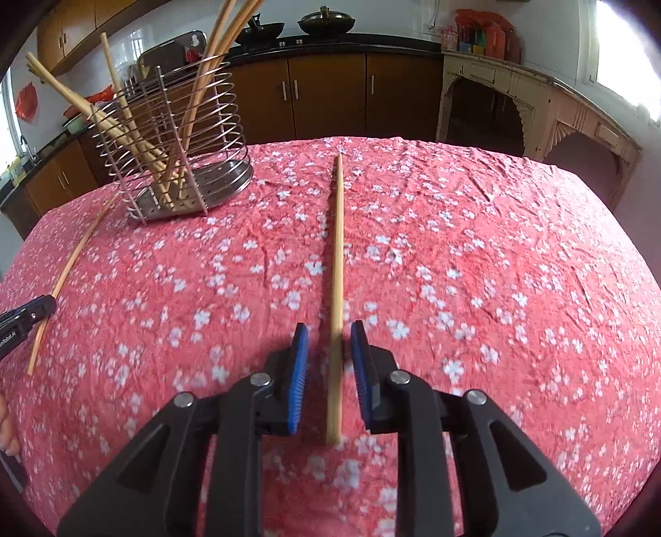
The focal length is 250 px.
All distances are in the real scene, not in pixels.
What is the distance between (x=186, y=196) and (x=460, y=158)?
0.32 m

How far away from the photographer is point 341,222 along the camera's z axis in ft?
0.61

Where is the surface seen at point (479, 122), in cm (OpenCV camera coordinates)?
(73.4, -72.2, 92.8)

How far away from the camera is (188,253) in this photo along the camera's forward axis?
0.574 ft

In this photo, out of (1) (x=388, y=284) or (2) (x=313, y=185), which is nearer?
(1) (x=388, y=284)

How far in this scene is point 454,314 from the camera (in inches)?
5.29

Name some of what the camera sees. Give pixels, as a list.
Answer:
- wire utensil holder (178, 157)
- pale wooden side table (537, 108)

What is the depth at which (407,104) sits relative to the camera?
1086 mm

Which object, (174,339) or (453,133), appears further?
(453,133)

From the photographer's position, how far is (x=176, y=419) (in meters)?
0.06

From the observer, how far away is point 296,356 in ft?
0.31

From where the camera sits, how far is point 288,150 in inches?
10.91

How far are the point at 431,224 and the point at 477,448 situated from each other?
16.8 centimetres

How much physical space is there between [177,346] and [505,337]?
0.20 m

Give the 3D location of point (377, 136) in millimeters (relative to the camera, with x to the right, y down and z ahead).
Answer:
(266, -730, 1249)

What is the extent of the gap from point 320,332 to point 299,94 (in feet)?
4.21

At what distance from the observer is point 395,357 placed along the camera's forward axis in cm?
12.0

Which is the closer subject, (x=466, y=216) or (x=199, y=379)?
(x=199, y=379)
